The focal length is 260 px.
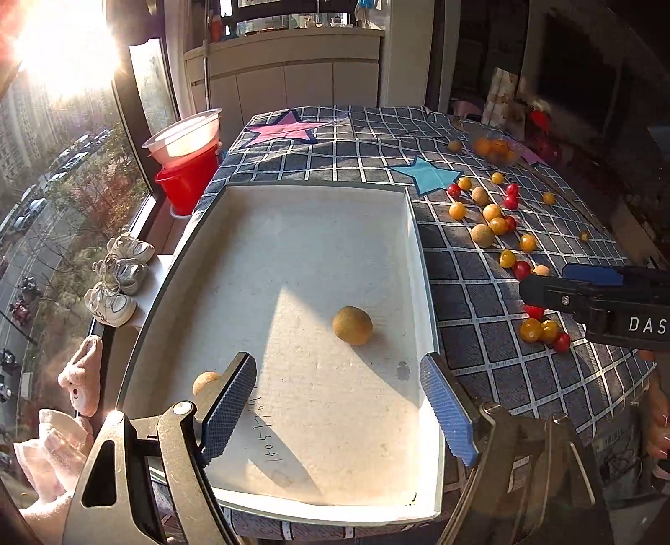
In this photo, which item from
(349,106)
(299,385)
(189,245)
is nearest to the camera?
(299,385)

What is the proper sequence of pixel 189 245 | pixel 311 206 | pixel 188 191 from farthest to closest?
pixel 188 191 → pixel 311 206 → pixel 189 245

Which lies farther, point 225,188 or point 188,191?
point 188,191

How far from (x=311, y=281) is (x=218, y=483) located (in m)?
0.18

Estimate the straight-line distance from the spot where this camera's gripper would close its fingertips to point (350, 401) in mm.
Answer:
52

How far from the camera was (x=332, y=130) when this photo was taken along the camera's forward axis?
462mm

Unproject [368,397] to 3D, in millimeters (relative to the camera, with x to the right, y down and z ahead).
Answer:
(21, 74, 162)

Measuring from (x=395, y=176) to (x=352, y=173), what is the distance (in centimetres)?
6.2

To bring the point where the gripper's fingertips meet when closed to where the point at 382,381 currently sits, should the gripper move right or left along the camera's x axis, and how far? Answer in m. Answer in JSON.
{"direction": "right", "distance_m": 0.031}

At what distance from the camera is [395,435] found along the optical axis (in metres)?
0.15

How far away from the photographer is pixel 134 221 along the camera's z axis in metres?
0.91

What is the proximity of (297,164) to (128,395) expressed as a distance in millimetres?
364

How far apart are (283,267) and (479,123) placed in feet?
2.39

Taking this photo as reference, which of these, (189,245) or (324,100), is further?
(324,100)

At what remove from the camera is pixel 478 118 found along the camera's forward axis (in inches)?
52.41

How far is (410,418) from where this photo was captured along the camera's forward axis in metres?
0.15

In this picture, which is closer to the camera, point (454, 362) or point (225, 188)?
point (454, 362)

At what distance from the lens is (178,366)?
169mm

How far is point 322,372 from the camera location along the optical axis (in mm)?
172

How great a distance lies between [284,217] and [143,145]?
3.511ft

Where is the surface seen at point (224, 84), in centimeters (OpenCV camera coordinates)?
(-67.0, -119.2, 107.0)

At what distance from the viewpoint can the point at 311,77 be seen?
3.819 feet

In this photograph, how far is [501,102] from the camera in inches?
42.97

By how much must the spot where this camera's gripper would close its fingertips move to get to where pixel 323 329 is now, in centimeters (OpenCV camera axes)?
(-1.1, -0.2, 6.2)

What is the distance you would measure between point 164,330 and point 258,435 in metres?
0.11

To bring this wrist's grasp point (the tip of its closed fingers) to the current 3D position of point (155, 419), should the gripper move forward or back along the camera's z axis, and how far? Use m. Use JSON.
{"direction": "back", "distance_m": 0.067}

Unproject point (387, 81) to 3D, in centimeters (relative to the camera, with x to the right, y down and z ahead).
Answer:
(29.8, -122.2, 117.1)
